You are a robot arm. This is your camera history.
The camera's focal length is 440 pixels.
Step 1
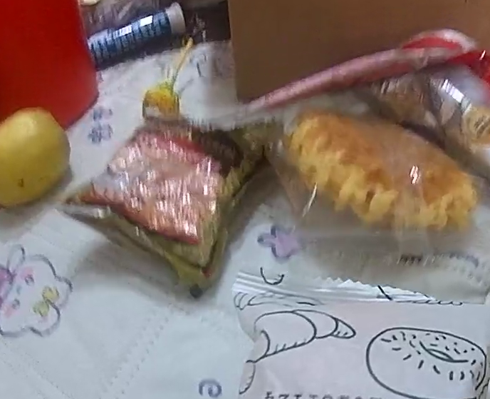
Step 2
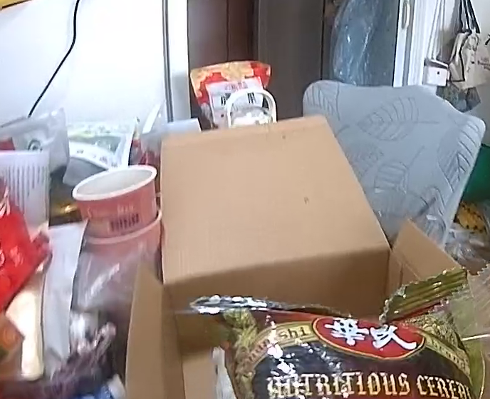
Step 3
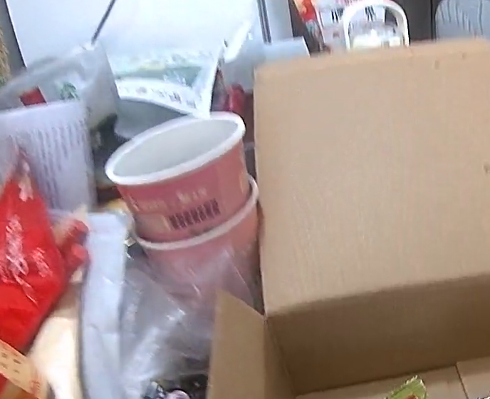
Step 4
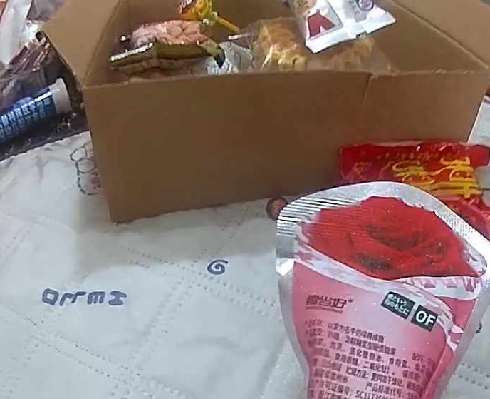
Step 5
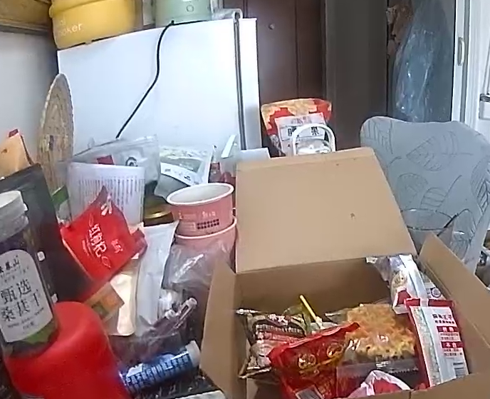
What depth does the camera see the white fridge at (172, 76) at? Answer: Looks like 106.3 cm.
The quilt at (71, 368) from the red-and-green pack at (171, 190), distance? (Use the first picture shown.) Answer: Roughly 8.3 cm in a straight line.
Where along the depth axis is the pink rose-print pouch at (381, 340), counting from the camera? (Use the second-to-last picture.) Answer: Roughly 10.3 cm from the viewpoint.
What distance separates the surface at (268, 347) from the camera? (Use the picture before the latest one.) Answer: Estimated at 19.0 cm.
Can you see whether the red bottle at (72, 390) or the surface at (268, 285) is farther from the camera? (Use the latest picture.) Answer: The surface at (268, 285), it's more distant.
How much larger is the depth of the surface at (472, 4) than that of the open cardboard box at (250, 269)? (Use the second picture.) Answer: 139.7 cm more distance.
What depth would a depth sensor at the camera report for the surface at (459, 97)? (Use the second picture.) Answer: Close to 190.3 cm.
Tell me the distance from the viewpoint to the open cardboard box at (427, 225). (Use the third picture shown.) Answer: Its depth is about 25.4 cm.
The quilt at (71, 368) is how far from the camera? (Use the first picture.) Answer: 16.2 cm from the camera.
